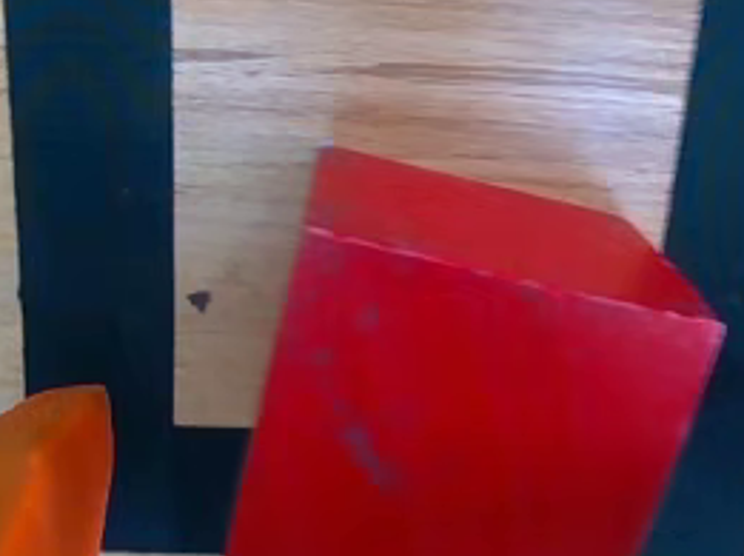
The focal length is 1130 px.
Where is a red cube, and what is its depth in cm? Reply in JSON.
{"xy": [488, 363], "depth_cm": 10.3}
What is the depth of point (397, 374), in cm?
10.3
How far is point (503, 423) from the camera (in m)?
0.105
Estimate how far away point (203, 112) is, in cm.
13.6
